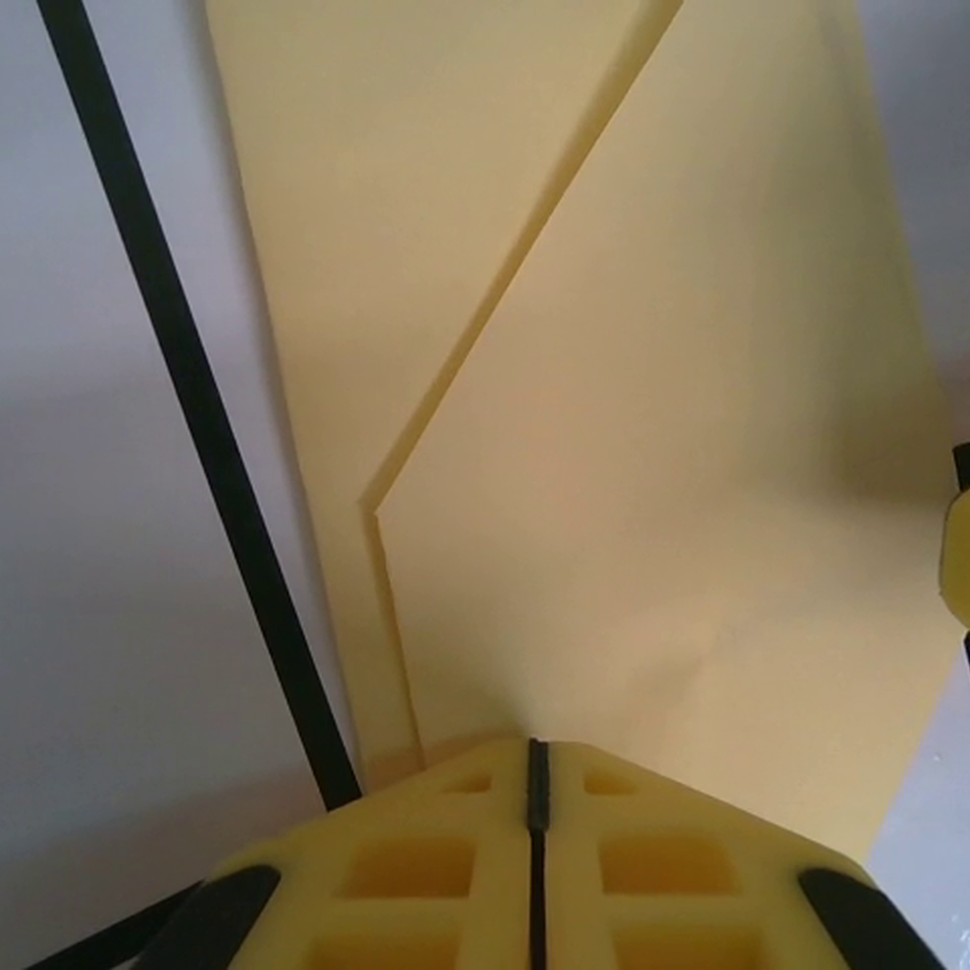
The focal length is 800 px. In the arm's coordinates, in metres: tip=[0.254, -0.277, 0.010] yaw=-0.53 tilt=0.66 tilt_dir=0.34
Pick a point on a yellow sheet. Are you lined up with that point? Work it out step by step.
Yellow sheet: pixel (659, 516)
Going straight down, the gripper lands at: (527, 773)
Gap right in the image ≈ 0.018 m
Gap up in the image ≈ 0.031 m
Image right, in the arm's axes = (cos(yaw), sin(yaw)) = (cos(-0.53), sin(-0.53)) = (0.863, -0.506)
Image up, in the arm's axes = (-sin(yaw), cos(yaw)) = (0.506, 0.863)
Move = gap right × image right + gap up × image up = 0.018 × (0.863, -0.506) + 0.031 × (0.506, 0.863) = (0.031, 0.018) m
Goal = tip + move = (0.254, -0.277) + (0.031, 0.018) = (0.285, -0.259) m
Distance to move = √(0.031² + 0.018²) = 0.036 m
Lined up (within 0.02 m)? 0.036 ≥ 0.02, so no
